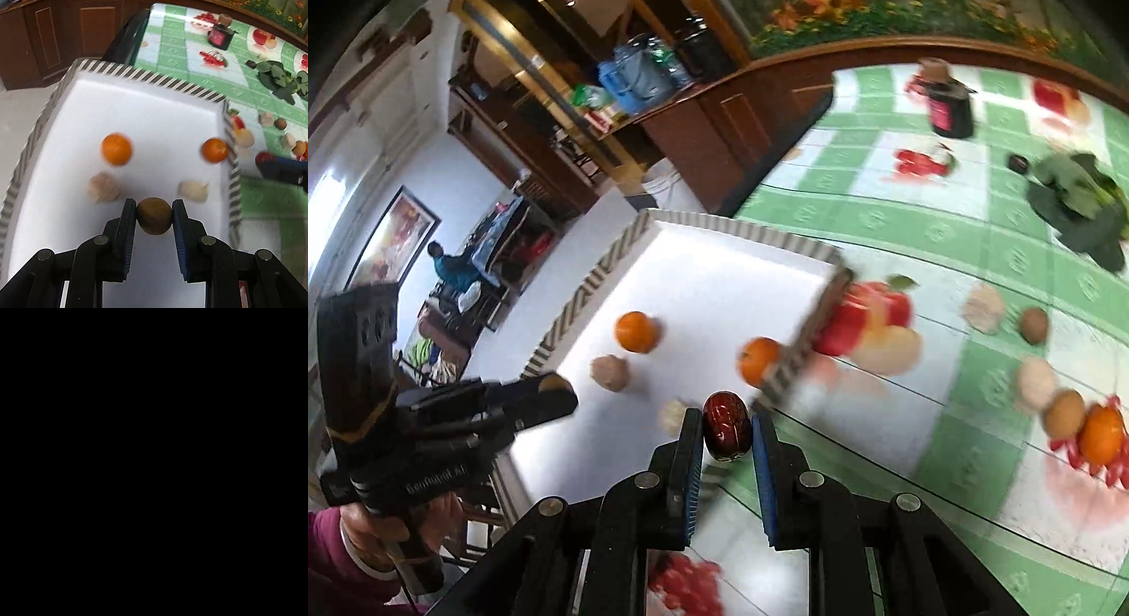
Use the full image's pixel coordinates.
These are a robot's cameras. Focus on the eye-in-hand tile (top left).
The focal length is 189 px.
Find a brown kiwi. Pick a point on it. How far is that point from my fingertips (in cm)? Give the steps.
Where the fingertips would meet: pixel (152, 209), depth ≈ 13.1 cm
Brown kiwi: pixel (154, 217), depth ≈ 10.9 cm
Ahead = object depth - fingertip depth = 10.9 - 13.1 = -2.2 cm
Right of the fingertips ≈ 0.1 cm
Down from the fingertips ≈ -0.1 cm
Straight-line distance = sqrt(ahead^2 + right^2 + down^2) = sqrt((-2.2)^2 + 0.1^2 + (-0.1)^2) = 2.2 cm
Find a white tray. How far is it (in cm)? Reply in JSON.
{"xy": [143, 104], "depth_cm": 25.3}
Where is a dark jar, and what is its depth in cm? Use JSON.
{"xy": [219, 36], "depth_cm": 36.6}
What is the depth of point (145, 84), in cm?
24.9
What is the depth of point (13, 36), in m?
0.77
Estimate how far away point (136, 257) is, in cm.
16.8
